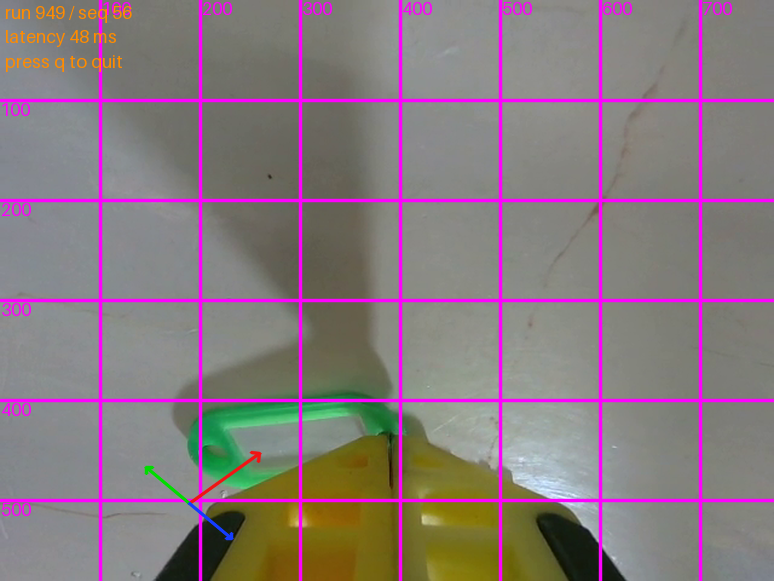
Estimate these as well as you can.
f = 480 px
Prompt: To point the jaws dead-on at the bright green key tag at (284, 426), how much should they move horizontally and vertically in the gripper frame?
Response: Lining up the fingers on the bright green key tag at (284, 426) means moving them 2.3 centimetres to the left and 0.0 centimetres up.

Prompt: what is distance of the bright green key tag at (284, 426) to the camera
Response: The bright green key tag at (284, 426) is at a depth of 10.2 centimetres.

